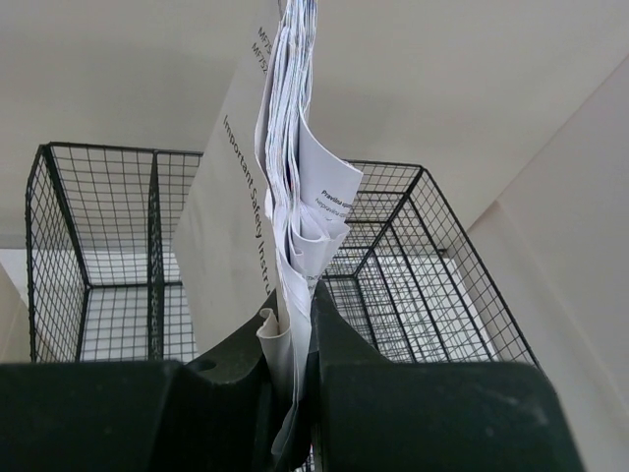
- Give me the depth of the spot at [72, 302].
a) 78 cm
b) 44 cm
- b
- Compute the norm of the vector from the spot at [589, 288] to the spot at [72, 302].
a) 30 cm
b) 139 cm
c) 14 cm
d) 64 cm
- d
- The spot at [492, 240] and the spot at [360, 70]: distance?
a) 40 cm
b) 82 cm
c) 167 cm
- a
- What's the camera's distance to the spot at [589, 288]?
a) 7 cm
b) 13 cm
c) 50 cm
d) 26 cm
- c
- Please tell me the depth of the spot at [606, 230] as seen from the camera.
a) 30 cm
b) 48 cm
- b
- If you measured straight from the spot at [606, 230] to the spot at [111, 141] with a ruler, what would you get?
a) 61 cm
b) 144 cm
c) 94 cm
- a
